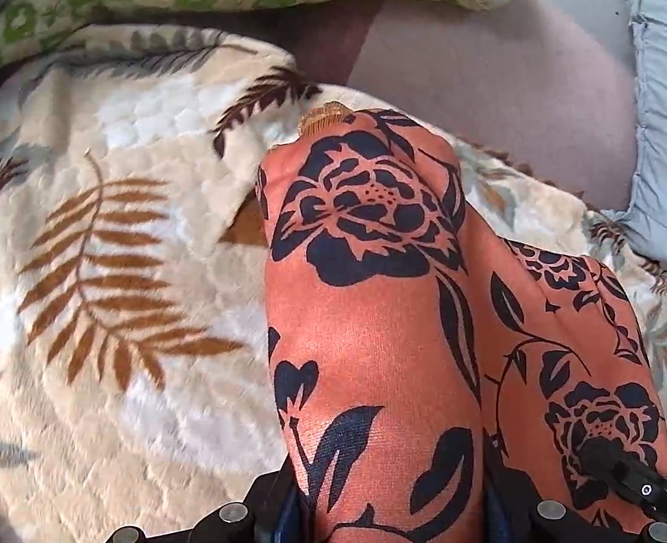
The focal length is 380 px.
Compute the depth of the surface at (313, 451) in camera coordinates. approximately 8.3 centimetres
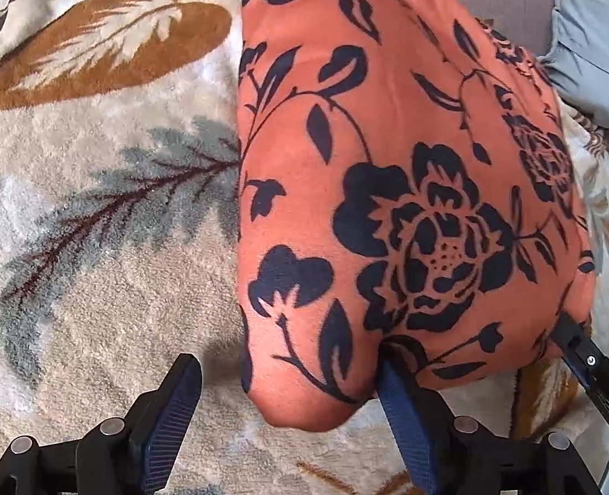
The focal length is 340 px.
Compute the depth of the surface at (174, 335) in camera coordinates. approximately 12.1 centimetres
